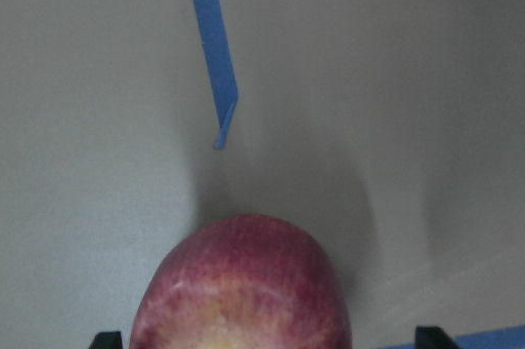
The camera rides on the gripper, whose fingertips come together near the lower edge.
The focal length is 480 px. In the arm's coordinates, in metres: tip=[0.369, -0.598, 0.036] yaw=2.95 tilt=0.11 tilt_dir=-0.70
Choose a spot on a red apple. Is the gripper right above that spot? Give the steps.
Red apple: at (240, 333)
Spot straight below the gripper: (265, 340)
Gap right in the picture ≈ -0.006 m
Gap up in the picture ≈ 0.013 m
Picture right, in the arm's axes = (cos(yaw), sin(yaw)) = (cos(2.95), sin(2.95)) = (-0.982, 0.190)
Picture up, in the arm's axes = (-sin(yaw), cos(yaw)) = (-0.190, -0.982)
Move = gap right × picture right + gap up × picture up = -0.006 × (-0.982, 0.190) + 0.013 × (-0.190, -0.982) = (0.003, -0.014) m
Target = tip + move = (0.369, -0.598) + (0.003, -0.014) = (0.372, -0.612) m
Length of the move = √(0.003² + (-0.014)²) = 0.014 m
Lined up (within 0.02 m)? 0.014 < 0.02, so yes
